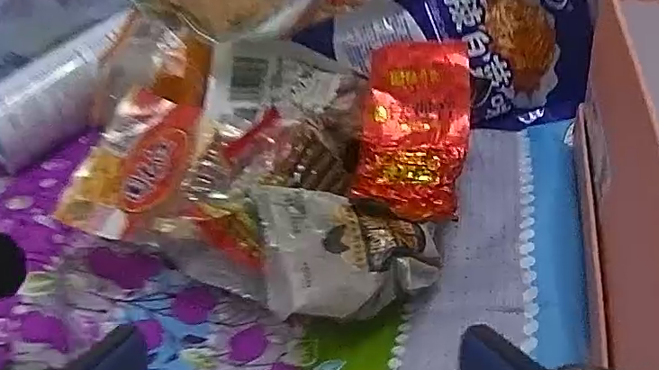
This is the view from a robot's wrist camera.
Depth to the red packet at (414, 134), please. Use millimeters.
About 346 mm
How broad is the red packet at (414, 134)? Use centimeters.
About 5.8 cm
